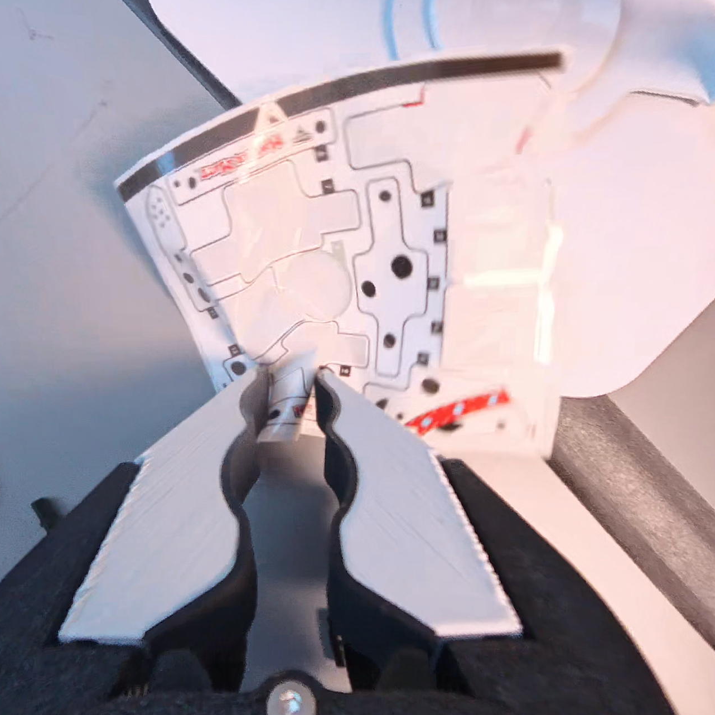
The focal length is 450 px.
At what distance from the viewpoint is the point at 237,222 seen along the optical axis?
13.0cm

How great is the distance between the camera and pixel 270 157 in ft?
0.402

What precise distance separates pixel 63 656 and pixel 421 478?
0.067 meters

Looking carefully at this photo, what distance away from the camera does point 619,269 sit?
17.2 cm

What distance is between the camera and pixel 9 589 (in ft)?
0.188

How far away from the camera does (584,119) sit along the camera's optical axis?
17.5 centimetres

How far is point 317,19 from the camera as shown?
172 millimetres

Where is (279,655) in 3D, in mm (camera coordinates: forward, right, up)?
(137, -27, -101)

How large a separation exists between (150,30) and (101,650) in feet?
0.643

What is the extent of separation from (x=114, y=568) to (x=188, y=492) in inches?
0.78

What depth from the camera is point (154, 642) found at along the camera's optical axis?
0.177 ft

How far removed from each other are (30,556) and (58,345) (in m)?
0.101

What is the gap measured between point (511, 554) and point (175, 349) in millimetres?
120

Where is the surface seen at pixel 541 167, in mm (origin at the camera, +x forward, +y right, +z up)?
(116, 40, 41)

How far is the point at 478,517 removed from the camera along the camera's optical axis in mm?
83

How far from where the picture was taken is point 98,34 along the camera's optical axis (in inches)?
6.46

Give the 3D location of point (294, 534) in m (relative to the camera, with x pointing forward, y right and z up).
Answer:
(0.144, -0.022, -0.061)
